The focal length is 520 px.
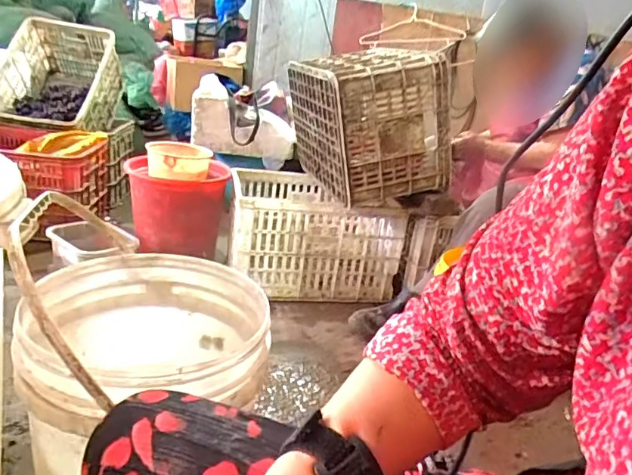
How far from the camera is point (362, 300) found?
162.8cm

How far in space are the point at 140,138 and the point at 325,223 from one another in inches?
59.13

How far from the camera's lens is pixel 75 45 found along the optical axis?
2.348 meters

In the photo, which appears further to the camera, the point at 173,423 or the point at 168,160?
the point at 168,160

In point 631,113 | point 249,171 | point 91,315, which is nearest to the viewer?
point 631,113

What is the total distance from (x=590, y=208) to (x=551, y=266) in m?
0.035

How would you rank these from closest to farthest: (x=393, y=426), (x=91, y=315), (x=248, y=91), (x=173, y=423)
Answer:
(x=393, y=426) < (x=173, y=423) < (x=91, y=315) < (x=248, y=91)

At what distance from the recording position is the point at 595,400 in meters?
0.249

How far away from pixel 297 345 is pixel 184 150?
72.2 cm

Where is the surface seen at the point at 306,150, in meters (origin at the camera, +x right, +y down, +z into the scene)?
(-0.031, -0.282, 1.699)

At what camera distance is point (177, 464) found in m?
0.398

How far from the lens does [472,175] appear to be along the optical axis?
5.862 feet

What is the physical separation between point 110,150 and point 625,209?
83.18 inches

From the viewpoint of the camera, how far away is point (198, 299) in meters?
0.815

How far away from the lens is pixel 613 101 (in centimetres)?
22.5

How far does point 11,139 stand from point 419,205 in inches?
63.03

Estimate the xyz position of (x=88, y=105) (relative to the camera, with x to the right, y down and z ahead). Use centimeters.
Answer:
(-90.4, -52.3, 207.0)

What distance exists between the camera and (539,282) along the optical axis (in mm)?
263

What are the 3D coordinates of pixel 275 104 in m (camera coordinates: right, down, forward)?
(-0.162, -0.530, 2.085)

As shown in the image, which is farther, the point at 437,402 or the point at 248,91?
the point at 248,91

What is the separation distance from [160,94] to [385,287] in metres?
1.599

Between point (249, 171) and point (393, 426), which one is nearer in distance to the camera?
point (393, 426)

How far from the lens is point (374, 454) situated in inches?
12.23
